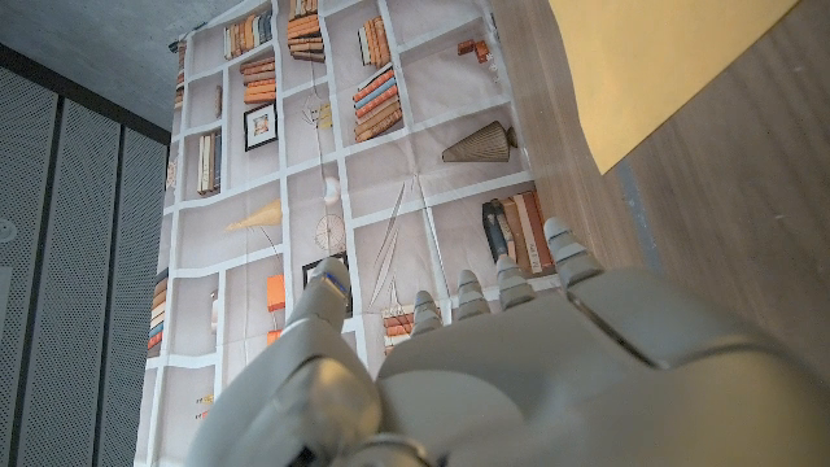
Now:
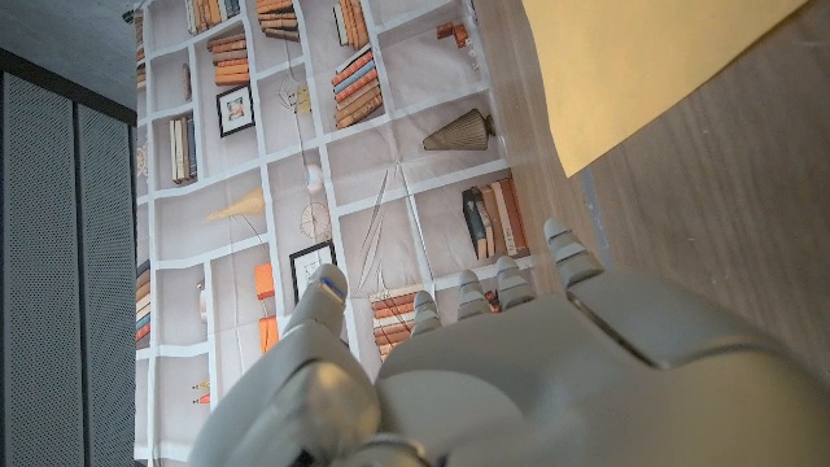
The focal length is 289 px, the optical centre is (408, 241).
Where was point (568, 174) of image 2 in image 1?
[603, 170]
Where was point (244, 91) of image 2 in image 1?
[270, 108]
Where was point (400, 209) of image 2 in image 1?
[416, 221]
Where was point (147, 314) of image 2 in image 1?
[160, 322]
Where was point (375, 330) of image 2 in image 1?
[386, 348]
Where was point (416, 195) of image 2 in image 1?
[434, 207]
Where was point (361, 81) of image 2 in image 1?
[381, 96]
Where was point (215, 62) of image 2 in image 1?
[246, 83]
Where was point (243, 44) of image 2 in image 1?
[272, 66]
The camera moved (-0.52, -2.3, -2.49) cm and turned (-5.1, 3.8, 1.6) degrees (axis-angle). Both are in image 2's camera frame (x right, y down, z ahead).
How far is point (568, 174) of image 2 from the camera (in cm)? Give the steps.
Match in image 1: (603, 170)
Lens distortion: small
Without the rotation = (603, 170) rotated by (5.1, -3.8, -1.6) degrees = (579, 140)
Shift in y = 140 − 174 = -34 px
Pixels from centre = 140 − 241 = -101 px
Depth = (focal length × move down − pixels from centre × move ahead) / shift = (289 × (-2.3) − (-101) × (-2.49)) / (-34) = (-664.7 − 251.49) / (-34) = -916.19 / (-34) = 26.9 cm
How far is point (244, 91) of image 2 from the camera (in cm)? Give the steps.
Match in image 1: (270, 108)
Lens distortion: small, but non-square pixels can throw off triangulation
Estimated depth ≈ 65.2 cm
